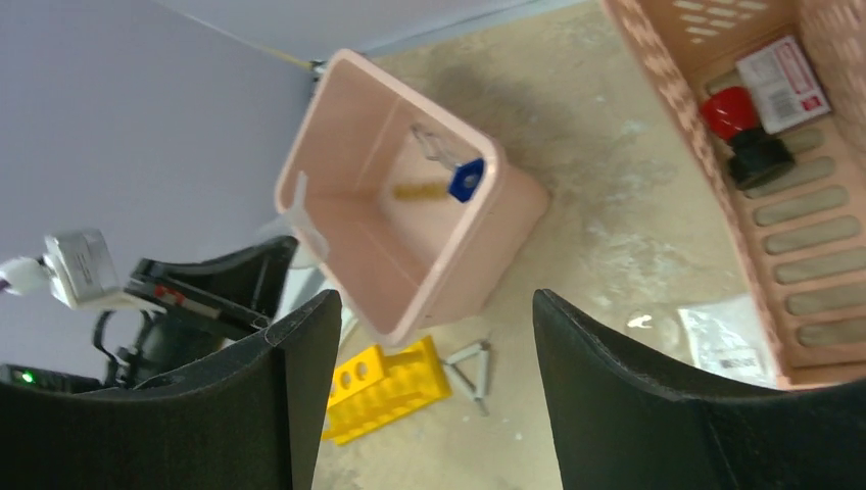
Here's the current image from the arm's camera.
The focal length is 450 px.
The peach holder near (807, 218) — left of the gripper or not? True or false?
False.
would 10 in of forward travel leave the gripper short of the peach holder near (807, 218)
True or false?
False.
